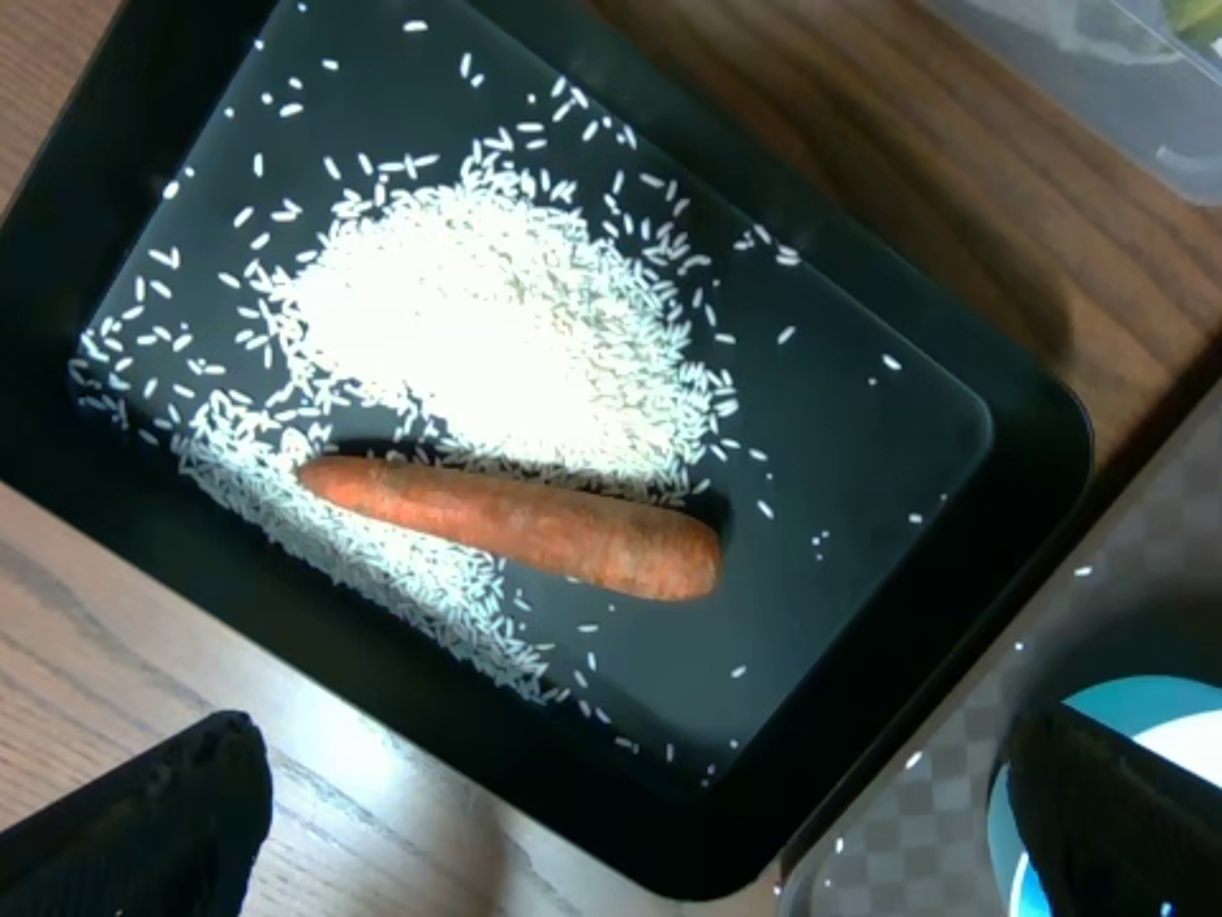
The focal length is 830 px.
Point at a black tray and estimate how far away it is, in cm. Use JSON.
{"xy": [849, 627], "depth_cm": 26.9}
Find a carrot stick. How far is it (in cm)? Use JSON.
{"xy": [635, 548], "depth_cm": 24.1}
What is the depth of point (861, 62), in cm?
23.9
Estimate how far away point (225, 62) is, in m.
0.231
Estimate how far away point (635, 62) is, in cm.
21.4
